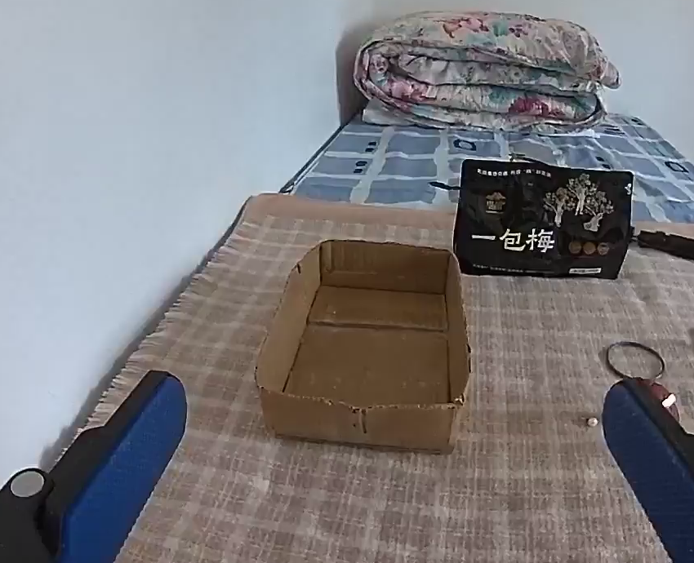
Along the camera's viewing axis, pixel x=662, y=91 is 1528 mm out.
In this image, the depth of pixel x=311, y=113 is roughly 1125 mm.
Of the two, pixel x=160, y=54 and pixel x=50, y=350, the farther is pixel x=160, y=54.
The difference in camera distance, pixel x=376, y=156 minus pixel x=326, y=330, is 598 mm.
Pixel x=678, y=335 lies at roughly 501 mm from the camera.
